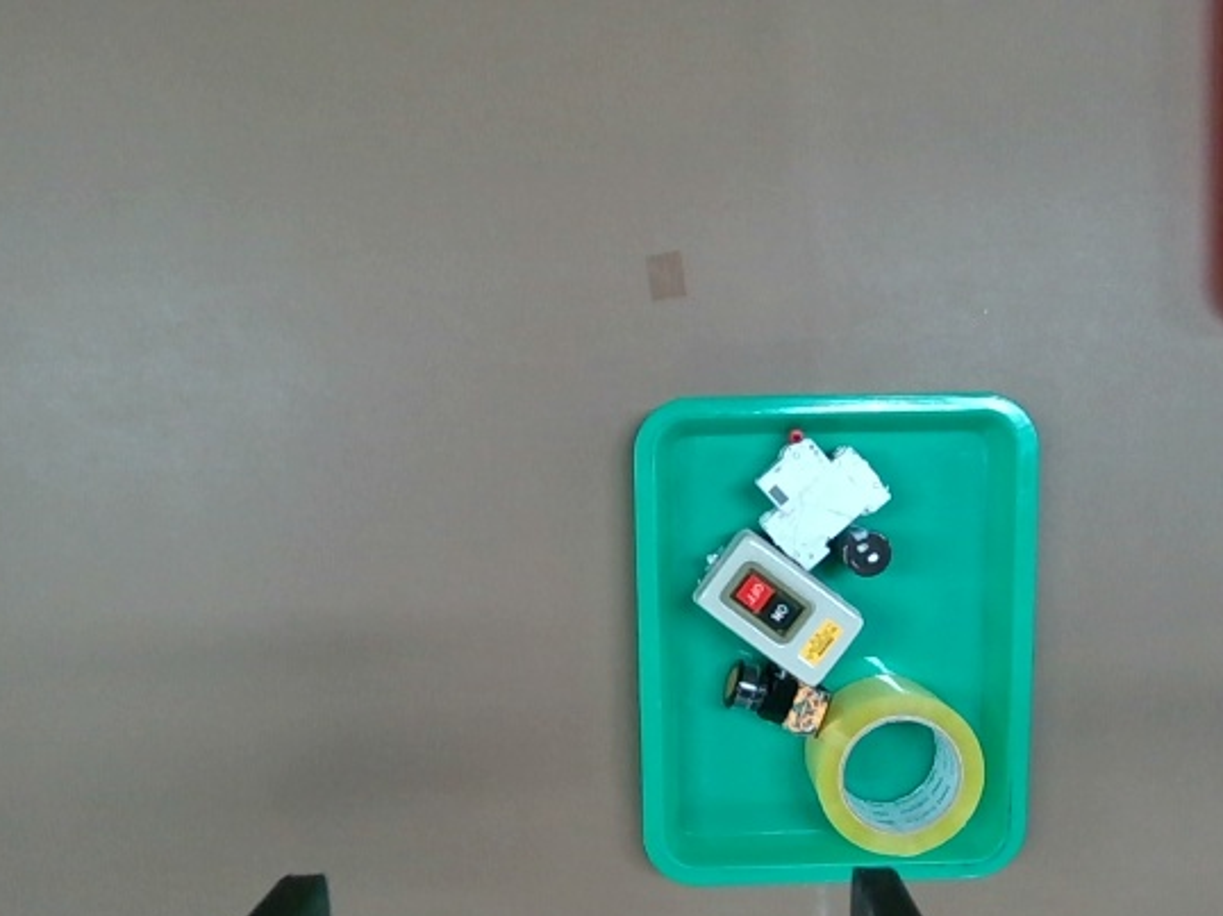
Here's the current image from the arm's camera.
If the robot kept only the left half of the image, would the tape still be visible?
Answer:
no
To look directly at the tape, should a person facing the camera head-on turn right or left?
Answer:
left
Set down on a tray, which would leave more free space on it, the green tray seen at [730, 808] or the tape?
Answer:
the tape
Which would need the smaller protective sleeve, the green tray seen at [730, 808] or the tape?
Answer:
the tape
